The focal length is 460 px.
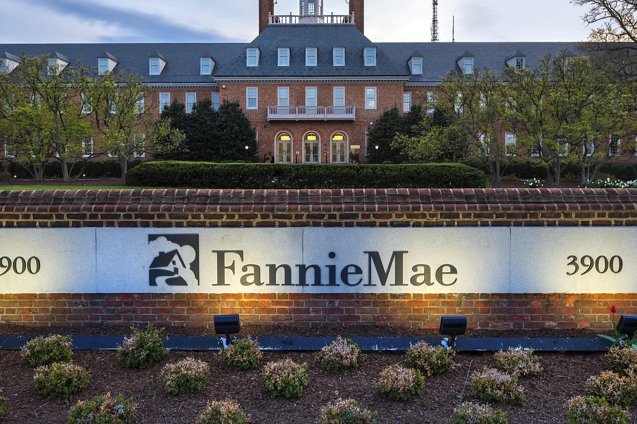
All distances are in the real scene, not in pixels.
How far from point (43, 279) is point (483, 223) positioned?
4.55m

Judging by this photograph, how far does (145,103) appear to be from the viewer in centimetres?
3675

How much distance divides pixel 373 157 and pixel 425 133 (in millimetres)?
8237

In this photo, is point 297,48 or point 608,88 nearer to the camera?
point 608,88

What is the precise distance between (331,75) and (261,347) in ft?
112

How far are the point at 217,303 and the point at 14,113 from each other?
24.0 m

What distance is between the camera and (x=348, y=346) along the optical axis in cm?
411

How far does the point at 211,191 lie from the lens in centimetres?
478

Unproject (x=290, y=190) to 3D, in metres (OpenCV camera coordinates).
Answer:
(-0.29, -0.23, 4.80)

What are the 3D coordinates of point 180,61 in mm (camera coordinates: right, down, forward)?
(-12657, -13841, 41530)

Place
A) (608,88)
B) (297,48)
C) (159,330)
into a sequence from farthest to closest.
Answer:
(297,48)
(608,88)
(159,330)

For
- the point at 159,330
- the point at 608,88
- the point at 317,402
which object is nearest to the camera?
the point at 317,402

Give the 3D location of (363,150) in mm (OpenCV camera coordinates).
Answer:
(3617, -4967, 36892)

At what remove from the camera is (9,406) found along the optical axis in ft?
11.3

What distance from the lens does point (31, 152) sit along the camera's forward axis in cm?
2383

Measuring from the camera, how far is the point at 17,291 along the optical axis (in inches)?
188

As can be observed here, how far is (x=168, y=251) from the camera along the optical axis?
4.74 meters

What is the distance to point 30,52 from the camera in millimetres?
41883

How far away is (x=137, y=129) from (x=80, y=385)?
29.0 metres

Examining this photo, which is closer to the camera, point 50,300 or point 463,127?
point 50,300

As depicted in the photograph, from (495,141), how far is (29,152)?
24.2m

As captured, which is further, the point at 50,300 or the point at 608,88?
the point at 608,88

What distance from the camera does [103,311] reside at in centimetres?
478
